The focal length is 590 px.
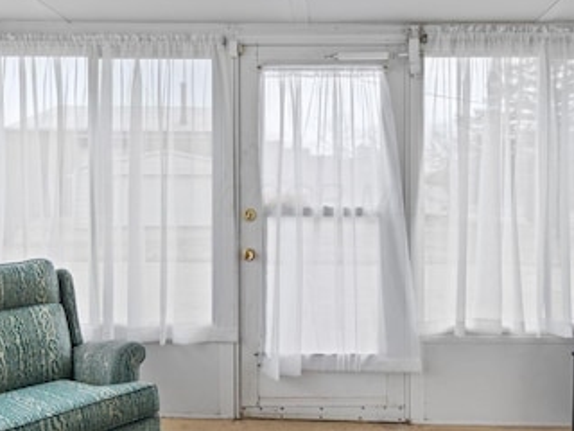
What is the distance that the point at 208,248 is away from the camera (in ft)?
11.1

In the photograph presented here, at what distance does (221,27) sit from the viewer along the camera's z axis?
3370 mm

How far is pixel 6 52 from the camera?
343cm

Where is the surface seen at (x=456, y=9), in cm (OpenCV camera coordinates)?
(89, -108, 298)

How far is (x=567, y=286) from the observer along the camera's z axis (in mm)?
3106

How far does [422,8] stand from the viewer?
9.74 ft

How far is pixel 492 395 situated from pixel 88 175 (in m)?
2.61

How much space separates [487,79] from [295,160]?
1164 millimetres

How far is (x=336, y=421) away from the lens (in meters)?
3.39

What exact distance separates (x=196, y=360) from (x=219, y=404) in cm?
29

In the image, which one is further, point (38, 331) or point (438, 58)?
point (438, 58)

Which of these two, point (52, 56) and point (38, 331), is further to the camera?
point (52, 56)

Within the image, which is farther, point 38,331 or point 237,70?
point 237,70

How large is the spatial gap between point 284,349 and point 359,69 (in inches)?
64.1

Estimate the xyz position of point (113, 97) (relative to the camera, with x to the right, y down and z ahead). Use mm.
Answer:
(-970, -669, 3387)

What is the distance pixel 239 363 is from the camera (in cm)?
345

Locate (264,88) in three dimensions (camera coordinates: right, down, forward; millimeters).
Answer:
(-120, -723, 3340)

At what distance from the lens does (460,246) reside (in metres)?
3.19

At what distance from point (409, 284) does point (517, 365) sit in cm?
78

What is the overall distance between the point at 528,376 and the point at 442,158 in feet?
4.36

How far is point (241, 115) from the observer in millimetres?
3386
